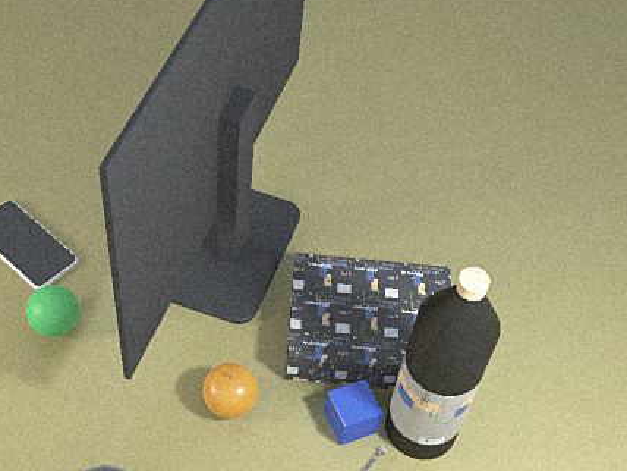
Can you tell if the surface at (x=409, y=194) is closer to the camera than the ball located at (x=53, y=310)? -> no
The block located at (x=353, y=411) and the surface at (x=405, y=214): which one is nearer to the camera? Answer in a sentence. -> That would be the block located at (x=353, y=411).
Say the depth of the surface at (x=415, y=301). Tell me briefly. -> 1.32 m from the camera.
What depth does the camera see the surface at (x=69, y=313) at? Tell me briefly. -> Looks like 1.27 m.
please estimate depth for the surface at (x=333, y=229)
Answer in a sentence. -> The surface at (x=333, y=229) sits about 1.46 m away.
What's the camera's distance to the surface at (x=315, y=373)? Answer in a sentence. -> It's roughly 1.28 m from the lens.
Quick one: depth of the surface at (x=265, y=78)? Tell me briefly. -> About 1.35 m.
